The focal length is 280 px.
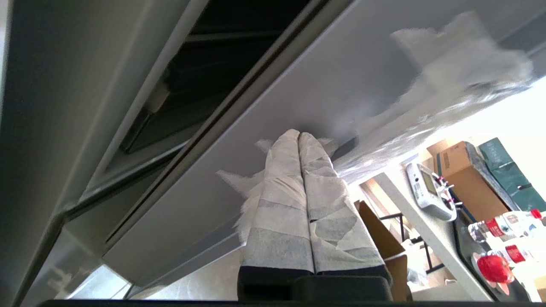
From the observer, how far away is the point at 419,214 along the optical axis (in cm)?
77.2

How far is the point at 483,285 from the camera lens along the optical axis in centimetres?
75.5

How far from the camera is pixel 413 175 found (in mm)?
867
